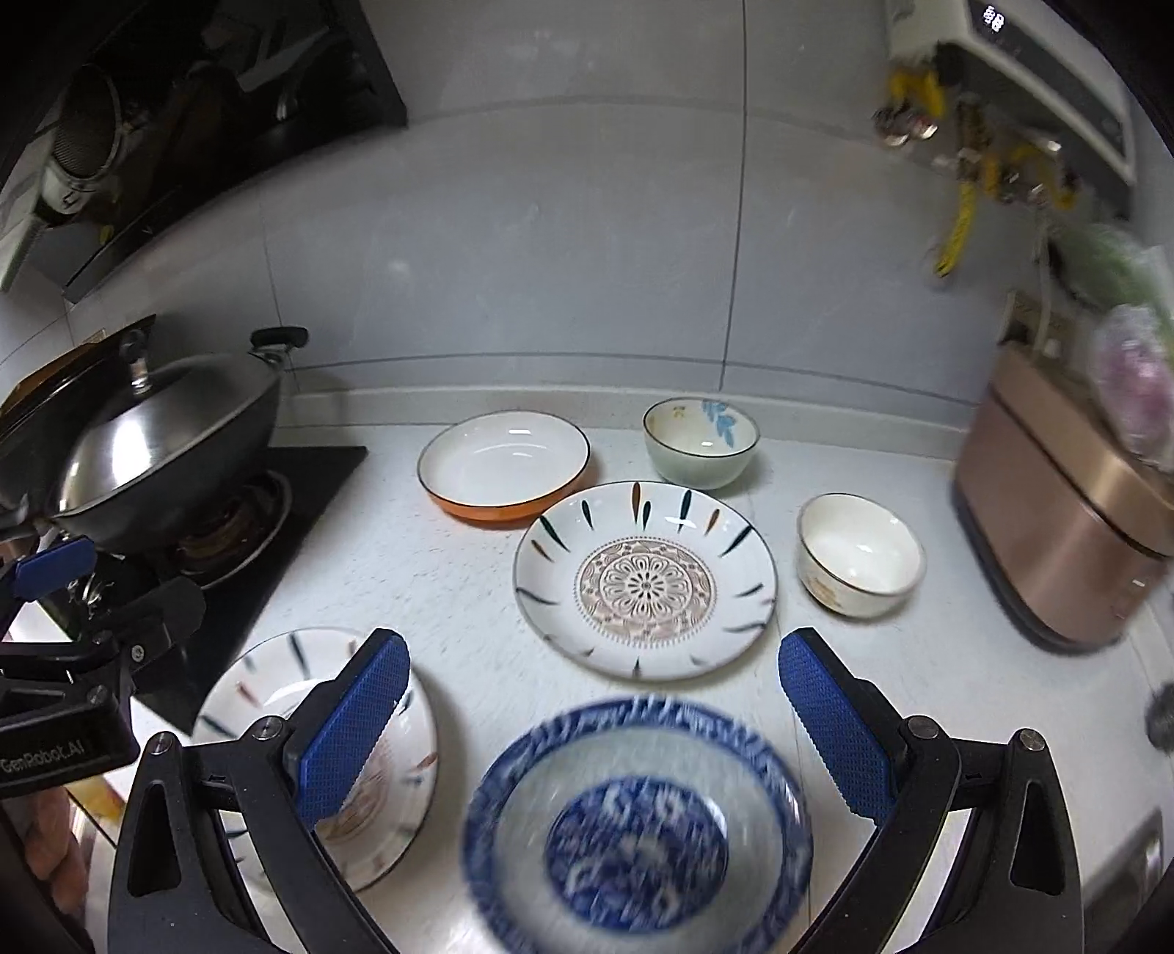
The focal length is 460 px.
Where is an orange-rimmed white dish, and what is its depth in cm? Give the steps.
Position in the image: (505, 466)
Endpoints: (417, 467), (587, 467)
Size in the image = 587 - 417 = 170 px
Physical size ≈ 16.9 cm
Distance = focal length · physical size / size in the image = 460 · 16.9 / 170 = 45.7 cm
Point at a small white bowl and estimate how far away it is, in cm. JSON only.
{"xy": [861, 553], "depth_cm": 37.5}
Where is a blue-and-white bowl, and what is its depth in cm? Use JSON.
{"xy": [636, 821], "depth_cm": 20.5}
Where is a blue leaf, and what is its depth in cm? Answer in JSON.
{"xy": [726, 425], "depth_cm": 49.2}
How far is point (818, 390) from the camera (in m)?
0.51
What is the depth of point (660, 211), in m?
0.42
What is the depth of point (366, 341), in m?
0.53
